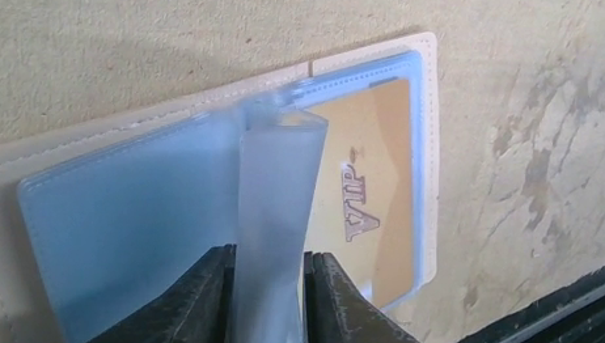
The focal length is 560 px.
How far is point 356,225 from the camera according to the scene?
194 millimetres

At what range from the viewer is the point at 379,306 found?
0.704 ft

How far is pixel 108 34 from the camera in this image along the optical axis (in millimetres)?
130

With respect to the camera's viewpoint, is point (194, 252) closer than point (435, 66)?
Yes

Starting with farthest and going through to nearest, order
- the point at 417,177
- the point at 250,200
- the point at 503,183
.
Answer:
the point at 503,183 → the point at 417,177 → the point at 250,200

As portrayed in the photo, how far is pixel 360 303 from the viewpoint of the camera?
10.2 cm

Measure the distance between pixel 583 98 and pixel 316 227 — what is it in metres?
0.209

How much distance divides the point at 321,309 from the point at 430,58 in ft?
0.440

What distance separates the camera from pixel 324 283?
0.371ft

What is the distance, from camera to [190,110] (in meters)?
0.147

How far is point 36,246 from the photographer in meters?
0.124

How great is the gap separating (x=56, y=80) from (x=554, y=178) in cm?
27.2

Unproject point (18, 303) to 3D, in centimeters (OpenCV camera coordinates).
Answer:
(-6.6, 3.1, 13.1)

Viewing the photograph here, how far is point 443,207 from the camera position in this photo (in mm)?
245

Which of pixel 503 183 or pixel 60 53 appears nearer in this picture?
pixel 60 53

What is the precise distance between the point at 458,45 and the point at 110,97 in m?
0.142

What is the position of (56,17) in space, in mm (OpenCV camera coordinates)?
(-54, -34, 122)

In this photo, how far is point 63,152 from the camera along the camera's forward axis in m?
0.130

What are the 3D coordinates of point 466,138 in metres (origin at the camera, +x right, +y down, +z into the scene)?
(0.071, -0.014, 0.242)

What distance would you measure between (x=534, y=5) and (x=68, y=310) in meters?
0.227

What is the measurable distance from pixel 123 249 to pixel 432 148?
0.424 ft

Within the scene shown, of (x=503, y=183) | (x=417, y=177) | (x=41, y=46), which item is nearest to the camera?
(x=41, y=46)
